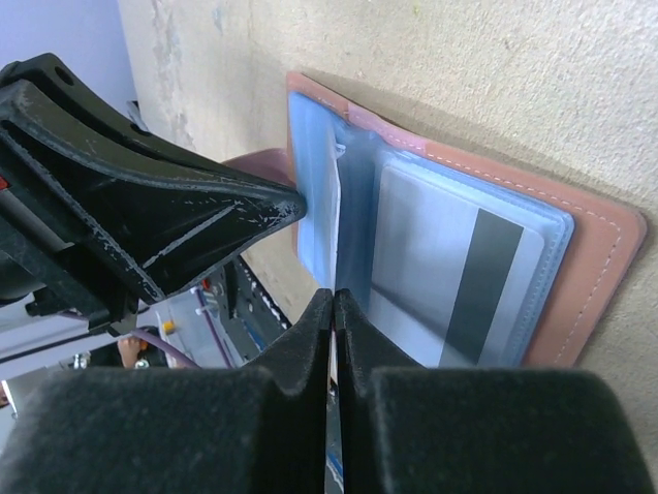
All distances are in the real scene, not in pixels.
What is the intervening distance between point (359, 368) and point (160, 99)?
1.489 feet

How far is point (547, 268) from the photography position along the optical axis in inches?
4.03

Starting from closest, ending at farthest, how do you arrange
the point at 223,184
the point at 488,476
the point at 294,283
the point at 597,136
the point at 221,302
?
the point at 488,476
the point at 597,136
the point at 223,184
the point at 294,283
the point at 221,302

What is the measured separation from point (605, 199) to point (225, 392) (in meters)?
0.096

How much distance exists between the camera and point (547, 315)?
0.110 m

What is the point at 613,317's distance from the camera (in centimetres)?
9.8

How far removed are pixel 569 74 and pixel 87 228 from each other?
0.164 m

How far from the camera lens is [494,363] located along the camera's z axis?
0.406 ft

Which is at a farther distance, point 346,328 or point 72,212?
point 72,212

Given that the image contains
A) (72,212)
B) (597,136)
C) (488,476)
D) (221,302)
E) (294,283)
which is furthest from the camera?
(221,302)

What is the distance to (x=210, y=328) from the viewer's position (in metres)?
0.516

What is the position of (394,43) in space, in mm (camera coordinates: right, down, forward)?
(22, -68, 135)

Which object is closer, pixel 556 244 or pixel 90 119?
pixel 556 244

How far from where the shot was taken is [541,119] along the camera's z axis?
0.100m

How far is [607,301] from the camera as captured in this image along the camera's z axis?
9.8 centimetres

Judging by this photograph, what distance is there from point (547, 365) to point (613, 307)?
1.01 inches

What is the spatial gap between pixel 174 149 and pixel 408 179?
0.355 ft

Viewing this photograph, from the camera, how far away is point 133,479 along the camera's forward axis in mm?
29

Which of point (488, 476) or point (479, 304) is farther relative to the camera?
point (479, 304)

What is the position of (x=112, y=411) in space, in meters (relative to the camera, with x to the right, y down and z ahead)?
(-0.017, 0.013, 0.032)

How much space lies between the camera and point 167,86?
402 mm

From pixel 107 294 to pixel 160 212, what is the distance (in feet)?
0.134

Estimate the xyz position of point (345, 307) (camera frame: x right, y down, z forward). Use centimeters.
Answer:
(0.5, 1.8, 11.9)
